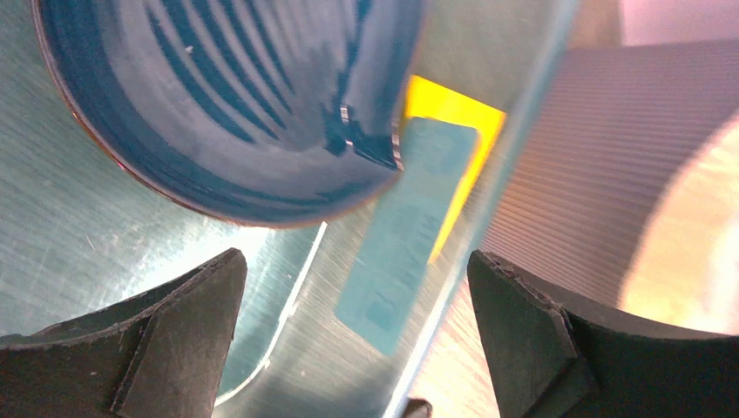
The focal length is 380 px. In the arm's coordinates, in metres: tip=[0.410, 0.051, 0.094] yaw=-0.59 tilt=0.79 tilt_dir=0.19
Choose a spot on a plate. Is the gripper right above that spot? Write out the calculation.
Plate: at (234, 95)
Where the gripper would land: (307, 221)
Gap right in the image ≈ -0.019 m
Gap up in the image ≈ 0.058 m
Image right, in the arm's axes = (cos(yaw), sin(yaw)) = (cos(-0.59), sin(-0.59)) = (0.831, -0.556)
Image up, in the arm's axes = (-sin(yaw), cos(yaw)) = (0.556, 0.831)
Move = gap right × image right + gap up × image up = -0.019 × (0.831, -0.556) + 0.058 × (0.556, 0.831) = (0.016, 0.059) m
Target = tip + move = (0.410, 0.051) + (0.016, 0.059) = (0.426, 0.110) m
Length of the move = √(0.016² + 0.059²) = 0.061 m
Lined up (within 0.02 m)? 0.061 ≥ 0.02, so no
